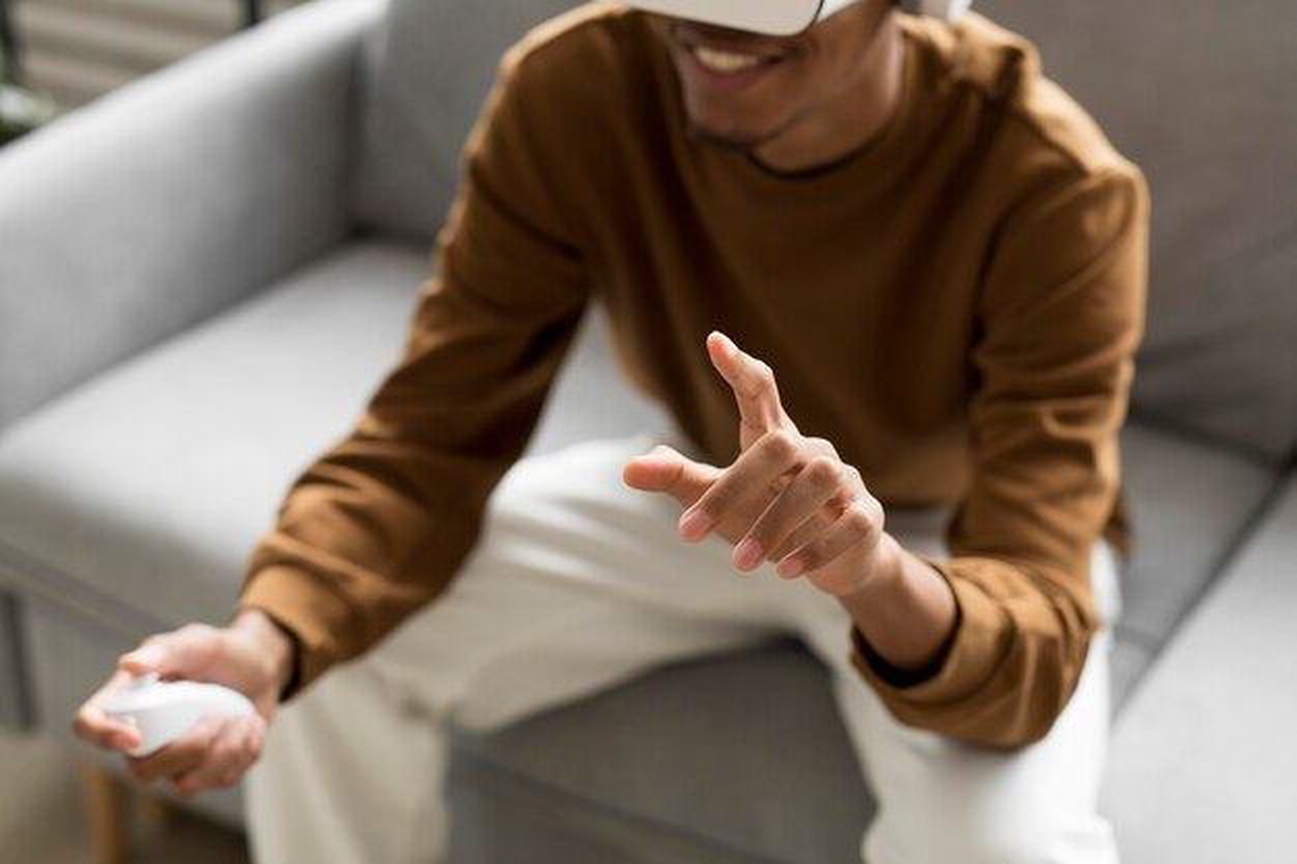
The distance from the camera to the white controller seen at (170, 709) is 209 cm.
